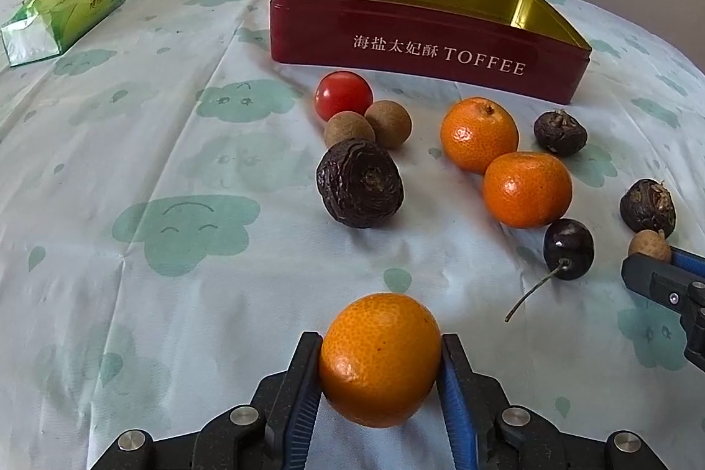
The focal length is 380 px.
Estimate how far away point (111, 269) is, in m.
0.135
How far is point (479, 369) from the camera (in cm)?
13.4
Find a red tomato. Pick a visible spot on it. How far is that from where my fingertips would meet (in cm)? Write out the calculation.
Where the fingertips would meet: at (378, 343), depth ≈ 13.1 cm
Red tomato: at (343, 91), depth ≈ 18.5 cm
Forward = object depth − fingertip depth = 18.5 − 13.1 = 5.4 cm
Right of the fingertips ≈ -1.8 cm
Down from the fingertips ≈ -11.3 cm
Distance = √(forward² + right² + down²) = √(5.4² + (-1.8)² + (-11.3)²) = 12.7 cm
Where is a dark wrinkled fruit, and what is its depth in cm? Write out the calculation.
Pixel: (360, 186)
Edge pixels: (342, 141), (377, 225)
Size in the image = √((377 − 342)² + (225 − 141)²) = 91 px
Real size ≈ 3.7 cm
Depth = focal length × real size / size in the image = 380 × 3.7 / 91 = 15.5 cm
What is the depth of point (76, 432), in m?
0.094
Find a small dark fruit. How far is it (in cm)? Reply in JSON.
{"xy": [561, 132], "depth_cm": 20.8}
